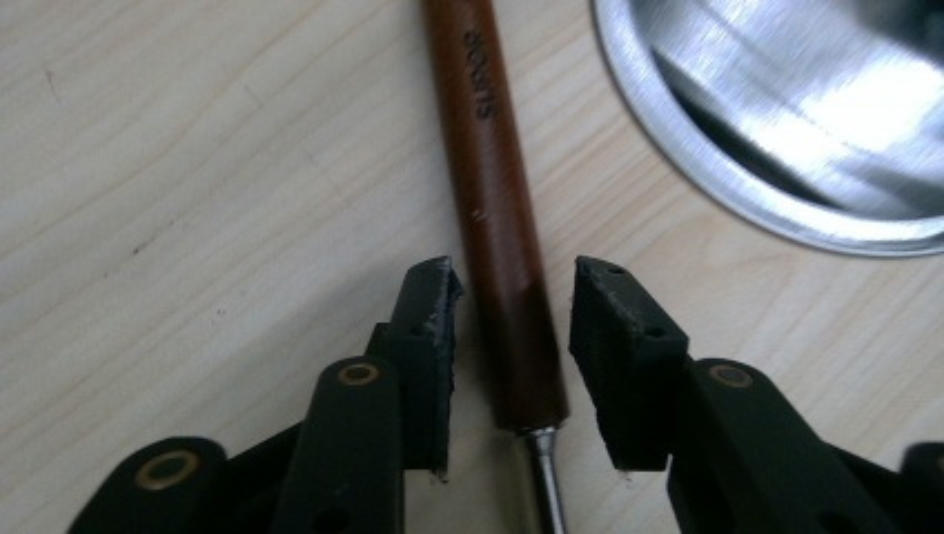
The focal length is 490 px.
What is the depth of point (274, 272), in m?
0.12
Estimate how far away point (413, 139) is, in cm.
12.4
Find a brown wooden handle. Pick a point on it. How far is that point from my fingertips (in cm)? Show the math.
Where the fingertips would meet: at (513, 299), depth ≈ 11.4 cm
Brown wooden handle: at (490, 183), depth ≈ 11.3 cm
Ahead = object depth - fingertip depth = 11.3 - 11.4 = -0.1 cm
Right of the fingertips ≈ -0.5 cm
Down from the fingertips ≈ -2.7 cm
Total distance = √(ahead² + right² + down²) = √((-0.1)² + (-0.5)² + (-2.7)²) = 2.7 cm
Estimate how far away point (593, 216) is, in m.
0.12
